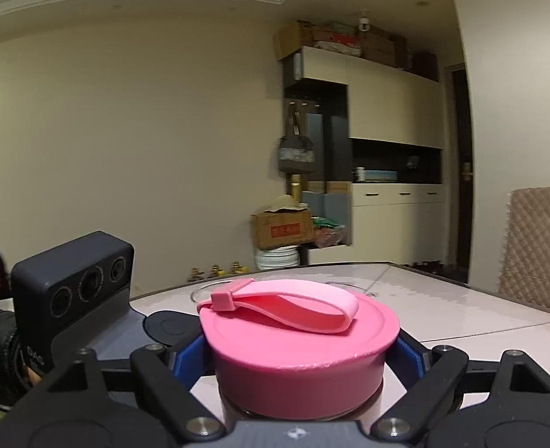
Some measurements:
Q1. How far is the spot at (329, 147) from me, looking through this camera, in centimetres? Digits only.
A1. 267.2

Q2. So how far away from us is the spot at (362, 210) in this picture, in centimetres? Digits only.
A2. 253.4

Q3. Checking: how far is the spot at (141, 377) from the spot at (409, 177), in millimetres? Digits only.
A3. 3332

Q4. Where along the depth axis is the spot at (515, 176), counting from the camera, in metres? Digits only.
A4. 1.067

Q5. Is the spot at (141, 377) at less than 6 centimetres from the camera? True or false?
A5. false

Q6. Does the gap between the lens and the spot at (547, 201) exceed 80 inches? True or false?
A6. false

